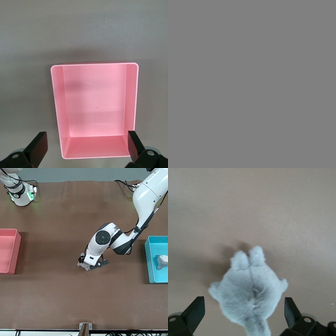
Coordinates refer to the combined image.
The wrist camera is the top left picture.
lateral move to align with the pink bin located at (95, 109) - right by 0.9cm
